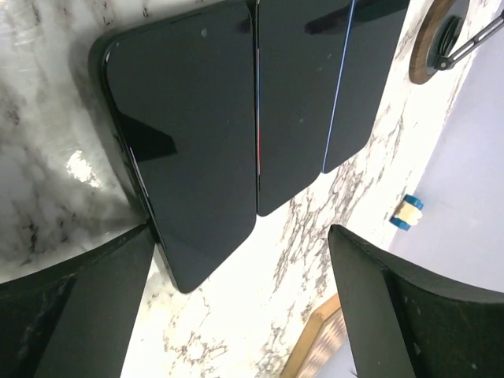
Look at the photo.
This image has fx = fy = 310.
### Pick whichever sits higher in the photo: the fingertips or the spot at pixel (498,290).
the fingertips

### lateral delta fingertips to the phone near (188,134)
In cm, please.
2.2 cm left

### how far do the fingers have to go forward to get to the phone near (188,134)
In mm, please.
~26 mm

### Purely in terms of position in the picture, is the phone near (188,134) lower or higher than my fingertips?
higher

